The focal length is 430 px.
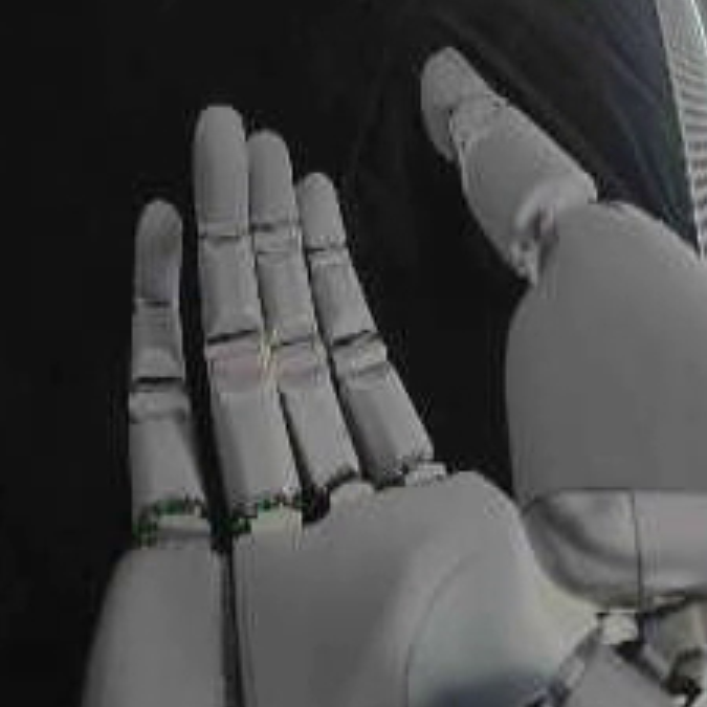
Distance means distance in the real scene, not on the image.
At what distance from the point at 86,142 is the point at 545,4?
1.13 meters

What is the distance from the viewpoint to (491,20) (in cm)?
78.1

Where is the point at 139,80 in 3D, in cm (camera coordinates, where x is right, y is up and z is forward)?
(-27.8, 25.0, 45.0)

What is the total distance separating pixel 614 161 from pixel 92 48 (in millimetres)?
1206

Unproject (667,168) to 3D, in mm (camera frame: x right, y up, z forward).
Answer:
(1110, 491, 1149)

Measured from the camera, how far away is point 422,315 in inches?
23.84

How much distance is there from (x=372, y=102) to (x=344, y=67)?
64 mm

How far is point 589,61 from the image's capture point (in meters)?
0.98

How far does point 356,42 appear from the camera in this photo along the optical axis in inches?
23.96

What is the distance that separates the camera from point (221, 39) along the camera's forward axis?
50.6 centimetres

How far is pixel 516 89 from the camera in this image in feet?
2.60

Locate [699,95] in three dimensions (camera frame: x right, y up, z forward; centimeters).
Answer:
(143.3, 81.4, 120.9)

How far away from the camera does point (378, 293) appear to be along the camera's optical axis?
1.925ft

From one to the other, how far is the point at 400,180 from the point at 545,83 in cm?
54.7

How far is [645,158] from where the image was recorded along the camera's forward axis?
1.07 m

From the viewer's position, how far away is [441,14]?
704 mm
